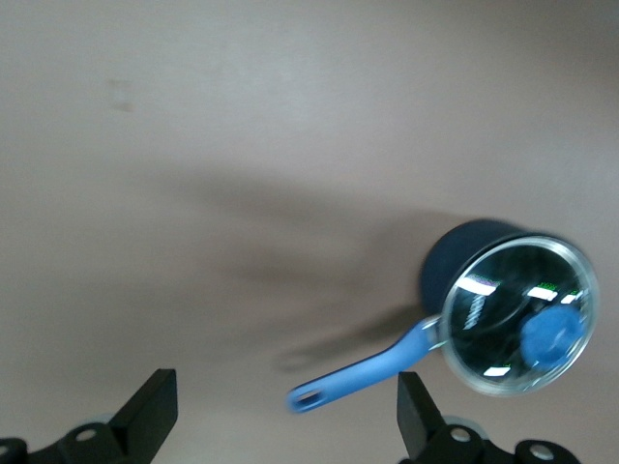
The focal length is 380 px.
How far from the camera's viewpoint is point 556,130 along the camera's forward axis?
427mm

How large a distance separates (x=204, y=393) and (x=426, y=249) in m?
0.333

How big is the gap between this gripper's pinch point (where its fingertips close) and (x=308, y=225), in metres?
0.276

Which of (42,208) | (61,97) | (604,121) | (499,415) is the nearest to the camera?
(61,97)

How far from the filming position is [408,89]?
398 mm

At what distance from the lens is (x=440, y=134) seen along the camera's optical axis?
1.362ft

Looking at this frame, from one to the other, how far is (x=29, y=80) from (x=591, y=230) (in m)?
0.650

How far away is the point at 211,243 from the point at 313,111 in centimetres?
18.4

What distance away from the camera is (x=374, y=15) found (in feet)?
1.232

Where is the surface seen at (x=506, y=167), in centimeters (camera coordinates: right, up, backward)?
(22.5, 8.0, -43.3)

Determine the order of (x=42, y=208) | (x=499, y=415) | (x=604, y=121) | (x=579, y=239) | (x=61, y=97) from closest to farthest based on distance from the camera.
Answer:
(x=61, y=97) < (x=42, y=208) < (x=604, y=121) < (x=579, y=239) < (x=499, y=415)

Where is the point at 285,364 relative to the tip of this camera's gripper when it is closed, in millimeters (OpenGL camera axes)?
(-24, -102, -313)

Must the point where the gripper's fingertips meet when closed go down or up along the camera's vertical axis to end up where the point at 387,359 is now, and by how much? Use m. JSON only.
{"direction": "down", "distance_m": 0.065}

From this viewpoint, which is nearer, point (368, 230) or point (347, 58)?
point (347, 58)

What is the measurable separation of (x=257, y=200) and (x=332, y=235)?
0.094 m

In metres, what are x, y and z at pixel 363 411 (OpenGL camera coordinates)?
(0.069, -0.239, -0.509)

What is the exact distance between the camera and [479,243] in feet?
1.265

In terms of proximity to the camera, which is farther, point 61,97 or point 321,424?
point 321,424

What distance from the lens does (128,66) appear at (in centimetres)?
36.7

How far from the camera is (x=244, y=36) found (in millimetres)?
369

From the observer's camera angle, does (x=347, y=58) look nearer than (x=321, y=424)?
Yes

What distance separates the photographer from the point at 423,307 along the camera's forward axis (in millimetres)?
468

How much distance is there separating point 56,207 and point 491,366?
496 millimetres

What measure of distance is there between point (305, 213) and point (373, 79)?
6.29 inches

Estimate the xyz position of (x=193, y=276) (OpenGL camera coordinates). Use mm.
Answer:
(-137, -47, -434)

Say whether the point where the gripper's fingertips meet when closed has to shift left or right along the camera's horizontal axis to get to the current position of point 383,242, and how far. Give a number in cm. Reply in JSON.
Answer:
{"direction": "right", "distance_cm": 9.4}

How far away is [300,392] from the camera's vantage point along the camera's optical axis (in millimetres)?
375
